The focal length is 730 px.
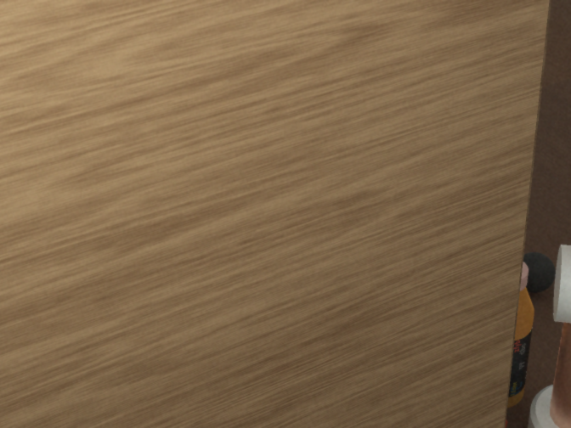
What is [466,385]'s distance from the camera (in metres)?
0.431

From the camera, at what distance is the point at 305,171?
0.299 m

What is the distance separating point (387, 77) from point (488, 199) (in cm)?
9.6

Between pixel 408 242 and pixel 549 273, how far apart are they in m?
0.451

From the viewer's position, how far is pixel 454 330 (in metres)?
0.397

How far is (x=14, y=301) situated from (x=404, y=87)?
6.82 inches

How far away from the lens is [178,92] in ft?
0.850

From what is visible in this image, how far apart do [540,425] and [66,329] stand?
1.456ft

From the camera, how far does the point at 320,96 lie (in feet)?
0.928

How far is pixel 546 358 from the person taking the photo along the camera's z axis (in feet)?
2.279

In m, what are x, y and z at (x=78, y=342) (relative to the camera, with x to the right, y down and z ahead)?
(-0.084, 0.052, 0.302)

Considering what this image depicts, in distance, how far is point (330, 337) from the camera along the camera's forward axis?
0.360 m

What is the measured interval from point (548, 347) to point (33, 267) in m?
0.566

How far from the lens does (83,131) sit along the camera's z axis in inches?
9.99

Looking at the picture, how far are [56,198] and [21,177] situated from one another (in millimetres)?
14

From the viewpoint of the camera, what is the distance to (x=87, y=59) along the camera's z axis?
24.1 centimetres

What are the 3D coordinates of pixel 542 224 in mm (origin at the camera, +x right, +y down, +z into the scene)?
(304, 13, 852)

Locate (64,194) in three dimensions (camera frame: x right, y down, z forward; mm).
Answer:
(-78, -7, 264)
